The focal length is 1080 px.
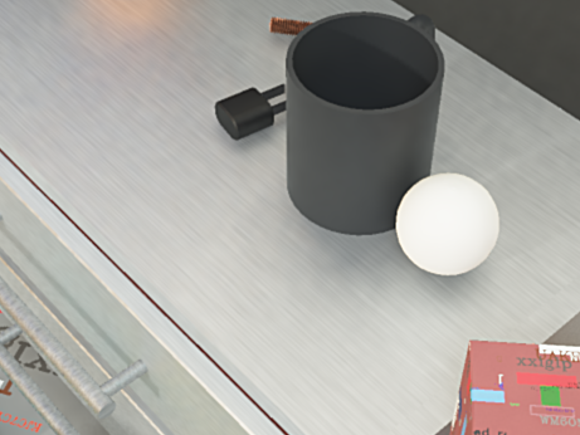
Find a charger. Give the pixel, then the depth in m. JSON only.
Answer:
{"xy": [249, 111], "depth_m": 0.586}

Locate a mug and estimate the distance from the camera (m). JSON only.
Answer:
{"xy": [360, 148], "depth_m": 0.502}

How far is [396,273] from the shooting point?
531 mm

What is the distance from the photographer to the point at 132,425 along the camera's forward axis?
2.133ft

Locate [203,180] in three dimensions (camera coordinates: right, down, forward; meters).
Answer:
(-0.046, -0.020, 0.574)

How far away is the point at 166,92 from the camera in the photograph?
0.621 meters

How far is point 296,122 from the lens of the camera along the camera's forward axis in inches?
20.29

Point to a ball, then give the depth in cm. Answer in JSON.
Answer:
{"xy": [447, 224], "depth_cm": 49.5}

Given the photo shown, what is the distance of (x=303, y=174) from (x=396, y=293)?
2.94 inches

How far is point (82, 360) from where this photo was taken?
66.4 centimetres

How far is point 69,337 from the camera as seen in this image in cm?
65.9

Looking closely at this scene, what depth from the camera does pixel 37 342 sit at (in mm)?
573

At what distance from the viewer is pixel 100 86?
625 millimetres

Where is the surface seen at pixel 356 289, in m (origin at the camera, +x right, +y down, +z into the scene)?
(0.032, 0.035, 0.524)
